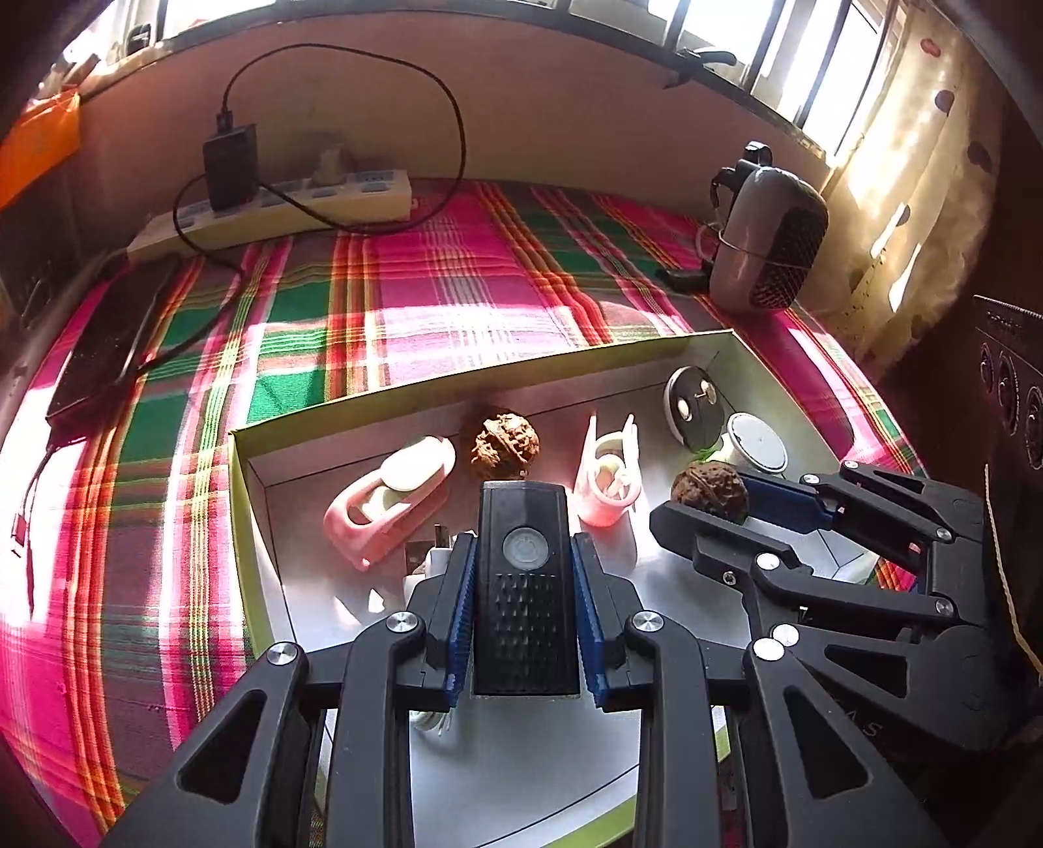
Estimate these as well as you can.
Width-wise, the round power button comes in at 1.3 centimeters.
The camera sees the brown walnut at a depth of 12.9 centimeters.
